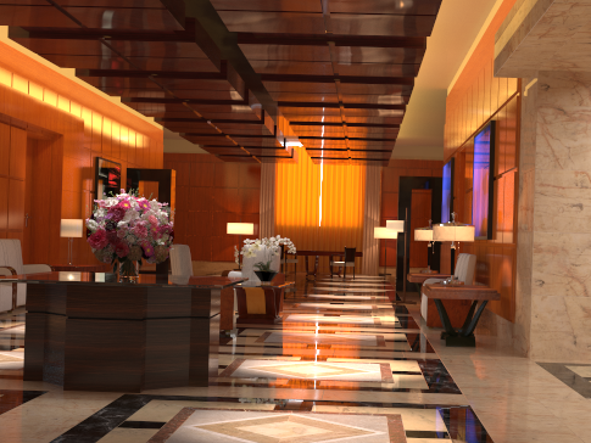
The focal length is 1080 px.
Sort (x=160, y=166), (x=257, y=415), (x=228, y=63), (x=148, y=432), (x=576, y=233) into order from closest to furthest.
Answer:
(x=148, y=432)
(x=257, y=415)
(x=576, y=233)
(x=228, y=63)
(x=160, y=166)

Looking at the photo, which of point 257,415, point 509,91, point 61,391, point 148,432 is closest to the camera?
point 148,432

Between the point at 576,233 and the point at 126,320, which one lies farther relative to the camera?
the point at 576,233

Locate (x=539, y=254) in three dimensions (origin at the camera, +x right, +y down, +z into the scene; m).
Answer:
(2.30, 0.32, 10.12)

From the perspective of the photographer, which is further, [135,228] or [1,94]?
[1,94]

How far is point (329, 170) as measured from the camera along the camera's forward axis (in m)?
34.8

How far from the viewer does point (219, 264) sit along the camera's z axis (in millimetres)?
35137

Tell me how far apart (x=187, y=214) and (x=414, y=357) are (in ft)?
84.1

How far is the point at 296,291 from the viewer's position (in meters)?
21.9

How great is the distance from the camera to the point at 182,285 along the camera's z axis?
23.4 feet

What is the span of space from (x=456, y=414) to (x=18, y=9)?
657 centimetres

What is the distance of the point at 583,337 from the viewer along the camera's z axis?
397 inches

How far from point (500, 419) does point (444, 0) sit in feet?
27.3

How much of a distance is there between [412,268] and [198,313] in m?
27.5

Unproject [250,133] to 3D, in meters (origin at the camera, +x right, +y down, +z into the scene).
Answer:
(-0.95, -1.87, 23.00)

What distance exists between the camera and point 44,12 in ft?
36.3

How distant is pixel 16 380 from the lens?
25.4 ft

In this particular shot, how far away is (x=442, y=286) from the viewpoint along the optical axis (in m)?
11.5

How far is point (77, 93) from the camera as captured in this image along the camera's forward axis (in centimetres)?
2020

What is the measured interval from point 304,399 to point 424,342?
14.8ft

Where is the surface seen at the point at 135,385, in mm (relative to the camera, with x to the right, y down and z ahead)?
(-1068, 1100, 7278)

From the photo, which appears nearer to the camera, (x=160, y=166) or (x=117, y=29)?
(x=117, y=29)

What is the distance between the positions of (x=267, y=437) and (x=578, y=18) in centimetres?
400
